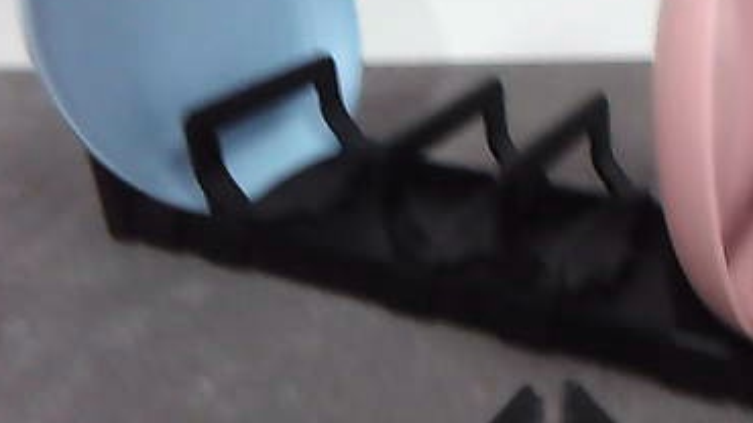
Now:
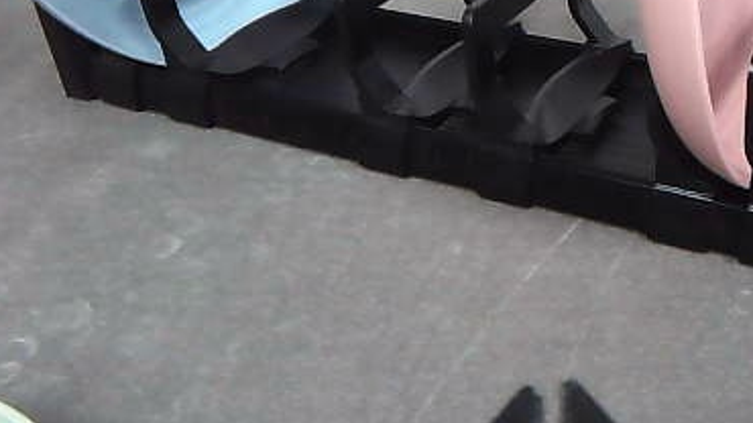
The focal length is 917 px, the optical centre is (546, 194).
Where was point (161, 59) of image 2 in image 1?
[205, 208]
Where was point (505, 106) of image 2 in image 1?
[530, 256]
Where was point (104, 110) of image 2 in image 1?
[146, 253]
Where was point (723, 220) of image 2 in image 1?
[739, 369]
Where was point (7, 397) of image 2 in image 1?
out of view
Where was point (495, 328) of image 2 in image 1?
out of view
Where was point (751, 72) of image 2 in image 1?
out of view
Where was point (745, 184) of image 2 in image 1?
out of view
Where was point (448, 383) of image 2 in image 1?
out of view
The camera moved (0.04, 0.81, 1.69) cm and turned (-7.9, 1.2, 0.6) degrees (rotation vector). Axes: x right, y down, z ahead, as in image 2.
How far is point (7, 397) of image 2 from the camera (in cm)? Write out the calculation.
Match in image 1: out of view, so can't triangulate
Estimated depth ≈ 29.2 cm
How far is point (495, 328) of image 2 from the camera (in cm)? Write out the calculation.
Match in image 1: out of view, so can't triangulate
Estimated depth ≈ 31.1 cm
